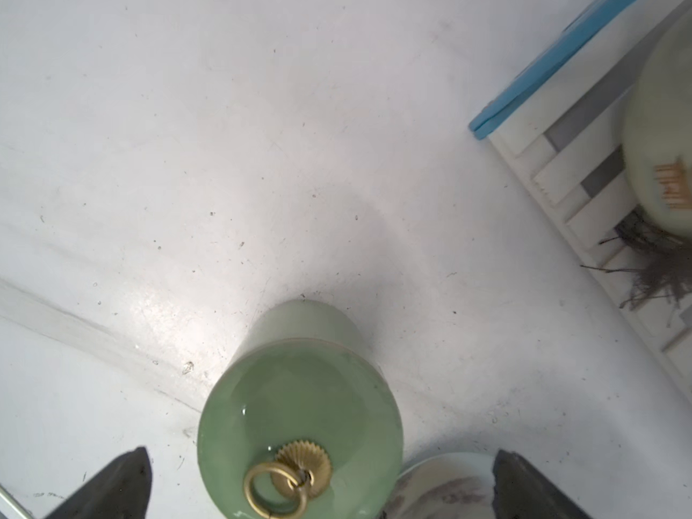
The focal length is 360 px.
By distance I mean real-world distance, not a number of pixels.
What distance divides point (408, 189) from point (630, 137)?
4.35 inches

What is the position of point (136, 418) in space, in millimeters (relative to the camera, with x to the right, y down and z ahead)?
(-129, 91, 210)

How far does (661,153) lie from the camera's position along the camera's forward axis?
177 millimetres

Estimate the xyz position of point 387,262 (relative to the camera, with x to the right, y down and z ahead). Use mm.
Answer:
(24, 2, 217)

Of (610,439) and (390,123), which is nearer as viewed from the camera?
(390,123)

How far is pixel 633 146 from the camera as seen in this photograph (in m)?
0.19

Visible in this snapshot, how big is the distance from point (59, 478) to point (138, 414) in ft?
0.21

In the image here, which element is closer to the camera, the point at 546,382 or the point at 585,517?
the point at 585,517

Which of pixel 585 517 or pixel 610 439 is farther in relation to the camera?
pixel 610 439

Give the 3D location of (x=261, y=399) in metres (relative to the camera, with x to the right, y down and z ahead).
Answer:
(-0.030, 0.046, 0.122)

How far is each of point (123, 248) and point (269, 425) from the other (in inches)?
5.69

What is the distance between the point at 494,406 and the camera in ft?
0.75

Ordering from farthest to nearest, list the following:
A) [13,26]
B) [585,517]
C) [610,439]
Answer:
[610,439]
[13,26]
[585,517]

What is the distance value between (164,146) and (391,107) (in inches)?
5.19

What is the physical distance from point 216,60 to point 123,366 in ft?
0.58

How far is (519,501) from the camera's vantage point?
85 mm

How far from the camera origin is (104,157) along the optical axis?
0.20m

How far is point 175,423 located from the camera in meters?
0.21

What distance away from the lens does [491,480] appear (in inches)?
7.76

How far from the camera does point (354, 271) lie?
21.6cm

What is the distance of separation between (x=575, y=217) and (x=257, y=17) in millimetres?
209

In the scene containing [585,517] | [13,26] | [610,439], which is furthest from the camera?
[610,439]

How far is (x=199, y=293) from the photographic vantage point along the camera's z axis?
0.684 feet
